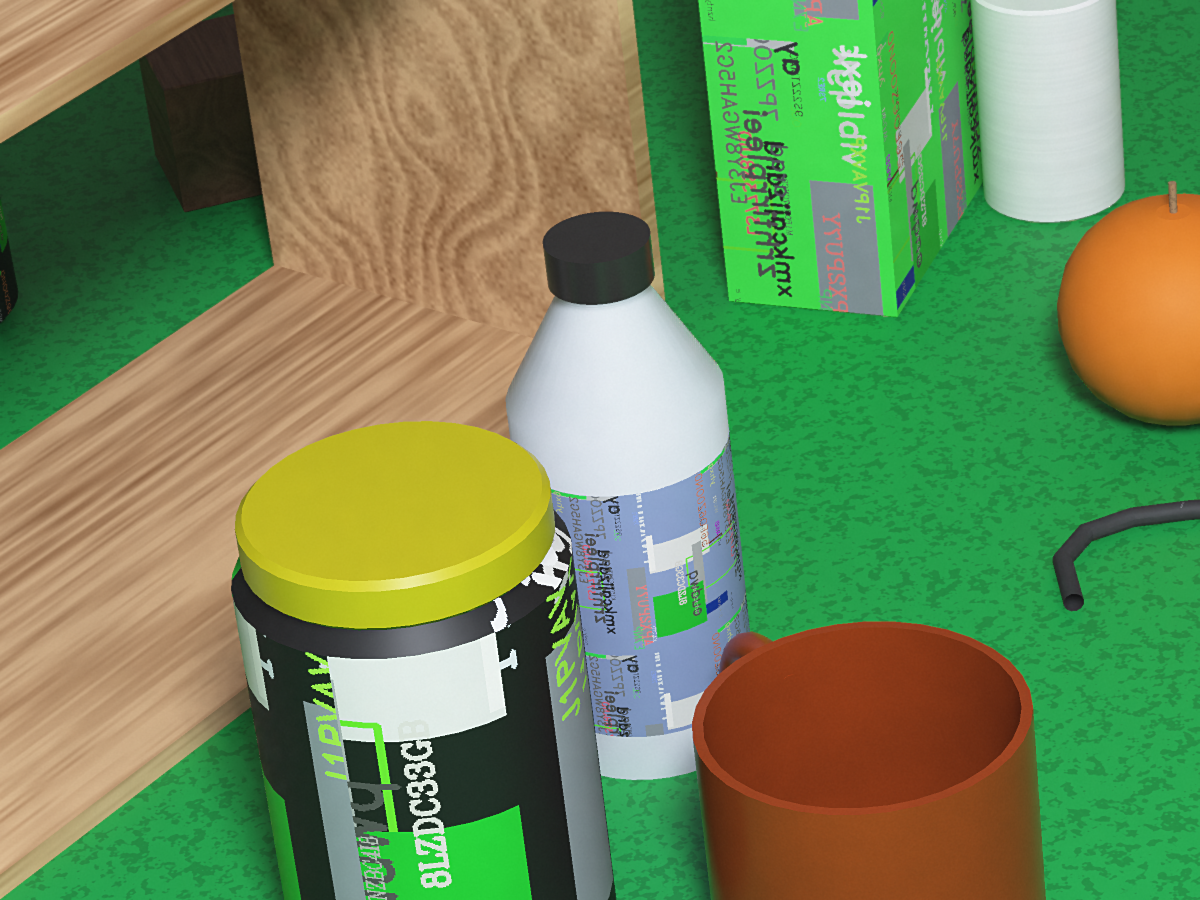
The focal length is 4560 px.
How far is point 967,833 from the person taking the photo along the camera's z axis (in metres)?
1.17

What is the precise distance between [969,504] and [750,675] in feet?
0.71

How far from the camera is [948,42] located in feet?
5.09

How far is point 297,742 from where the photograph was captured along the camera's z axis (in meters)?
1.18

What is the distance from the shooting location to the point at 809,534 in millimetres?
1420

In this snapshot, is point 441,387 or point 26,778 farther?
point 441,387

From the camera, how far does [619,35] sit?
1.44 metres

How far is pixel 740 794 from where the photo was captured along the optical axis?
1173 mm

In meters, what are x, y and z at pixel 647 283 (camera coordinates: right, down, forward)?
(0.013, -0.046, 1.258)

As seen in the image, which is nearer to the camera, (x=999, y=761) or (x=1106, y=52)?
(x=999, y=761)

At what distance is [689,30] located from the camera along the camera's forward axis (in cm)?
174.0

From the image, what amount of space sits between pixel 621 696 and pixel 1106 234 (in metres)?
0.24

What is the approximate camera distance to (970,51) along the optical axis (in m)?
1.58

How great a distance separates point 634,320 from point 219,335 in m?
0.33

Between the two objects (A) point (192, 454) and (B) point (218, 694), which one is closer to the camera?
(B) point (218, 694)

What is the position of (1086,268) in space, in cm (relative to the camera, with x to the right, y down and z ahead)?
(15.2, -5.7, 142.8)

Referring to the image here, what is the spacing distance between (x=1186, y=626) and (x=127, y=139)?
52.7 centimetres
